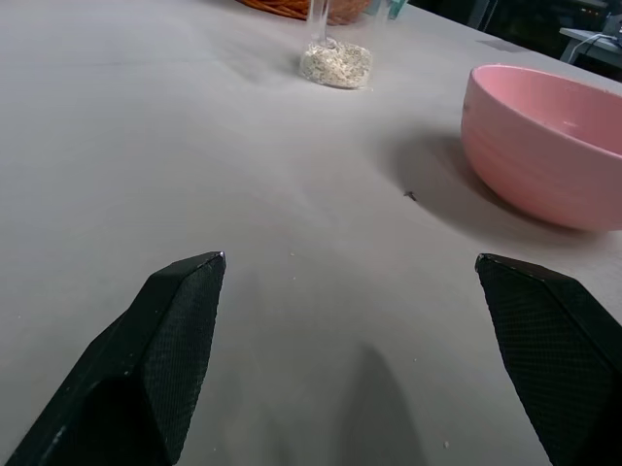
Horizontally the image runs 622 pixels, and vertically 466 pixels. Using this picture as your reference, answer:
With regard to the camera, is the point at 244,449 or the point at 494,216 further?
the point at 494,216

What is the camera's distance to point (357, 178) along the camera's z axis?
203mm

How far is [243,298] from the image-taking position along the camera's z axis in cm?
12.7

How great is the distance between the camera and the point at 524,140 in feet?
0.558

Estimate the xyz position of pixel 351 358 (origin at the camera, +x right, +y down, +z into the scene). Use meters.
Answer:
(0.012, 0.038, 0.119)

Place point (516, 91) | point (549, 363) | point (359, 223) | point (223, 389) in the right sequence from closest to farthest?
point (549, 363) < point (223, 389) < point (359, 223) < point (516, 91)

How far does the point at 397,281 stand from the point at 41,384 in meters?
0.115

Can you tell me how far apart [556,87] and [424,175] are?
4.61 inches

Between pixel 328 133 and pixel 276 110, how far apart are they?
0.038 m

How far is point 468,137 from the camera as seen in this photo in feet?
0.663

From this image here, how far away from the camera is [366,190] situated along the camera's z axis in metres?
0.196

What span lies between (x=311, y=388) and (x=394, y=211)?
10.3 centimetres

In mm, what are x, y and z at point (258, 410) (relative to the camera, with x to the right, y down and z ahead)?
(-14, 46, 101)

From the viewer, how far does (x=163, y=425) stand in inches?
2.50

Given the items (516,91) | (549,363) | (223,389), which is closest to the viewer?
(549,363)

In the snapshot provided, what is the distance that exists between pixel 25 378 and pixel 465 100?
8.44 inches

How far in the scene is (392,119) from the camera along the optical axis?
10.56 inches

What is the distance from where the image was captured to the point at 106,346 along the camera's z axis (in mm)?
61

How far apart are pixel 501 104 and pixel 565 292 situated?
129 mm

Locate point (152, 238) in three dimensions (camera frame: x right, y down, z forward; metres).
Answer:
(-0.058, 0.002, 0.139)

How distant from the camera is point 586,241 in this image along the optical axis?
19.8 cm

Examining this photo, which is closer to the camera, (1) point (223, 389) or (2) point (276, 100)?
(1) point (223, 389)

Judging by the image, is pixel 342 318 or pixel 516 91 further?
pixel 516 91
